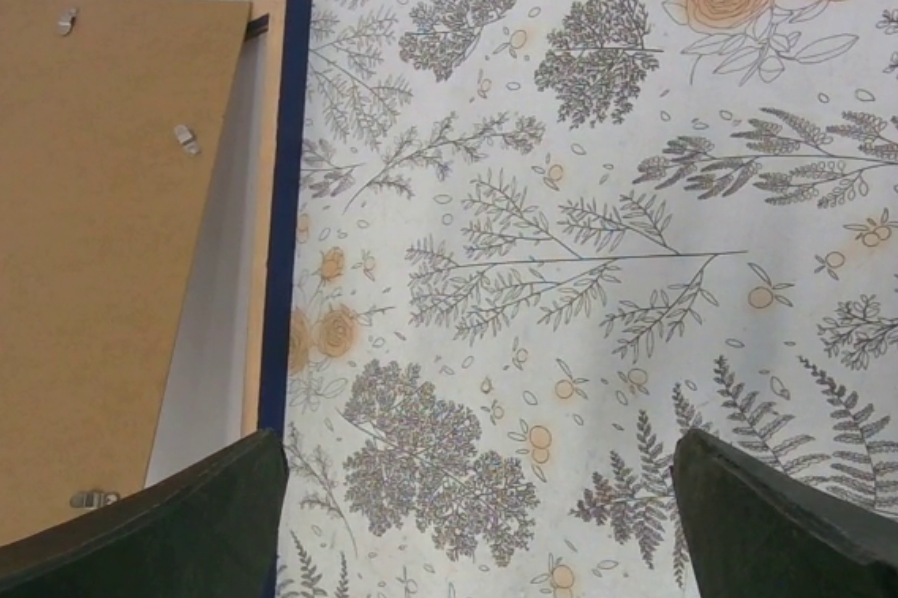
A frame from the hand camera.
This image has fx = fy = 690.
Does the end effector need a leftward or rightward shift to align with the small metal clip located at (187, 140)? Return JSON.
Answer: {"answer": "left"}
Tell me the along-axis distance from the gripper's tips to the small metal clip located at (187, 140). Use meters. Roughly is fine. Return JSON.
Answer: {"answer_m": 0.27}
